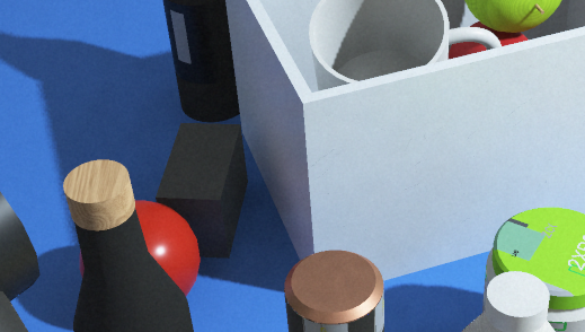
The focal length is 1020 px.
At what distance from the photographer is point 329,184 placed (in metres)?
0.648

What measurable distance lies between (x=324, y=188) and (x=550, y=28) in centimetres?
33.5

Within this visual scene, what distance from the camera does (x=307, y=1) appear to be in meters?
0.790

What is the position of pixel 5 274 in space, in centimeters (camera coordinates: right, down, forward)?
(-9.2, 3.5, 32.6)

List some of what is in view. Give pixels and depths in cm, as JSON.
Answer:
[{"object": "can", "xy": [342, 330], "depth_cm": 52.8}, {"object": "block", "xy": [206, 183], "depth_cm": 72.5}]

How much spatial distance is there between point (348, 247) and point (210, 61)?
22.6 cm

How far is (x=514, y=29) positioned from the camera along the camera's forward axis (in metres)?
0.749

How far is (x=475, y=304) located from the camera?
69.9 centimetres

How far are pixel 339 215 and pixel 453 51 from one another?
0.639 ft

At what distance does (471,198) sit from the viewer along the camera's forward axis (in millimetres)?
696

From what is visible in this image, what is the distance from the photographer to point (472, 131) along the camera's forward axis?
658 mm

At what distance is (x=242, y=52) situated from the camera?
759 mm

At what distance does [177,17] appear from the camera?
81.2cm

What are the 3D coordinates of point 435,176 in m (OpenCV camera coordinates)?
(0.094, 0.007, 0.673)
